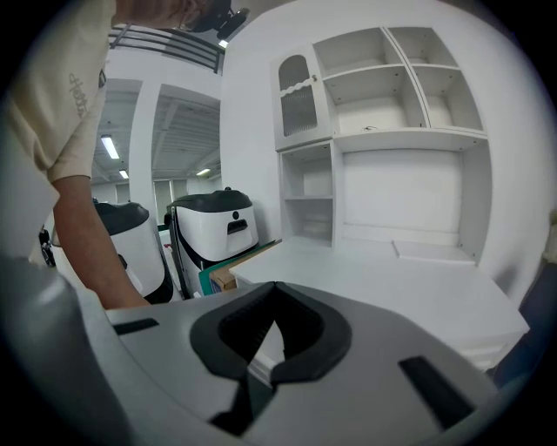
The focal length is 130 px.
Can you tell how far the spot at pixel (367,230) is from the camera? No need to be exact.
66 centimeters.

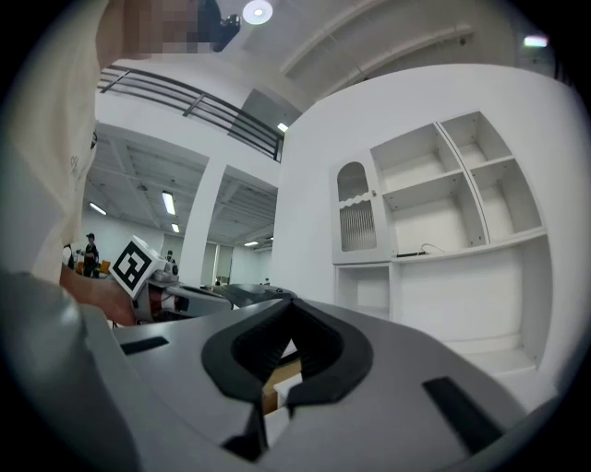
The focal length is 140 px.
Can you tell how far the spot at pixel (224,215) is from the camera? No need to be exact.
370 centimeters.

